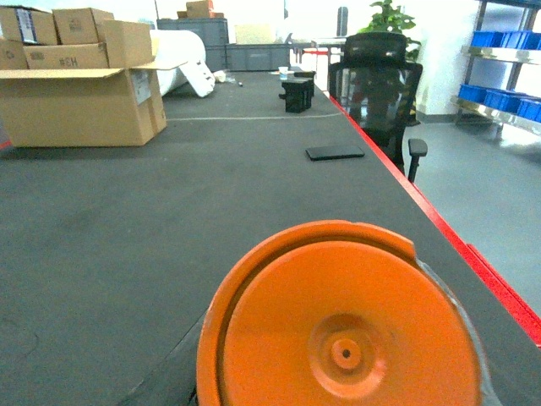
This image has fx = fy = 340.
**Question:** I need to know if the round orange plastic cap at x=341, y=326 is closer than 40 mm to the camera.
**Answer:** No.

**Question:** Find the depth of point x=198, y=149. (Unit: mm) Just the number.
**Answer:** 1128

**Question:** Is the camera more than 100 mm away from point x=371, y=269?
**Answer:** No.

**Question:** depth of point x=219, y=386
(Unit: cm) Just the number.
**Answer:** 6.6

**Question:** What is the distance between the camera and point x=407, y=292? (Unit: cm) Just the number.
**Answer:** 6.9

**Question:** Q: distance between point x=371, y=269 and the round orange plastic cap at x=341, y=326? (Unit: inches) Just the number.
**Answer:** 0.5

